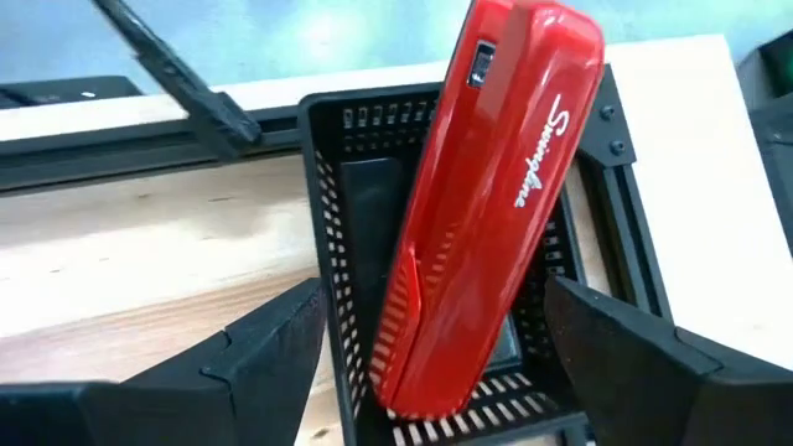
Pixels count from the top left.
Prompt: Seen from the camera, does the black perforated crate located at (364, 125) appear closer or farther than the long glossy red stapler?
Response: farther

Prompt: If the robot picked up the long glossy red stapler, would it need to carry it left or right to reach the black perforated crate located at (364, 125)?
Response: left

